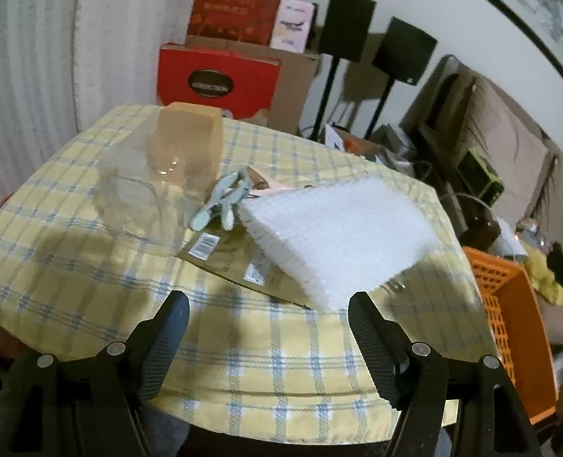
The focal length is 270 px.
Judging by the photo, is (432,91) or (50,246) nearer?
(50,246)

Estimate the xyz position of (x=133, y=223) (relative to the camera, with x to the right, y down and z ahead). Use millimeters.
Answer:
(-135, -5, 218)

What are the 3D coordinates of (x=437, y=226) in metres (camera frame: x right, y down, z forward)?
(0.233, -0.003, 0.349)

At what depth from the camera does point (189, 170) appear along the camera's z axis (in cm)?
24.6

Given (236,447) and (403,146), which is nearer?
(236,447)

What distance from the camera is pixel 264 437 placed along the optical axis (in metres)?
0.131

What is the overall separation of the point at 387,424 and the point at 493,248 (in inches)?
31.82

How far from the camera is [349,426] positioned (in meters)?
0.144

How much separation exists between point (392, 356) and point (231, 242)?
0.597 ft

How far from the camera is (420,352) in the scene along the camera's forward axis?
69 millimetres

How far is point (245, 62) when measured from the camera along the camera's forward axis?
1.780 ft

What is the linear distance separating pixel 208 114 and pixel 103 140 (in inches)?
7.65

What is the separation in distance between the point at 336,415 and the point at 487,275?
0.470m

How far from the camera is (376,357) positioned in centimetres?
7.9

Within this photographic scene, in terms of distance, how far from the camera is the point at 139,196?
235mm

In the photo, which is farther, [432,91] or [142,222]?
[432,91]

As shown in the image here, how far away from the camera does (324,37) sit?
64.3 cm

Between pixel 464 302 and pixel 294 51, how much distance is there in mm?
709

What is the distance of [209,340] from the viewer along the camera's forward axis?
16.9 cm

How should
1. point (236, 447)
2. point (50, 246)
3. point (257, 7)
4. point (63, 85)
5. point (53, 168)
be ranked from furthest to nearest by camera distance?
point (257, 7), point (63, 85), point (53, 168), point (50, 246), point (236, 447)

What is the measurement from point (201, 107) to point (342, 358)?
9.92 inches

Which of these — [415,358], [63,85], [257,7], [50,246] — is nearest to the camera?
[415,358]

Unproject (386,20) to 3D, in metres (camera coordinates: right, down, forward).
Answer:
(0.429, -0.816, 0.759)
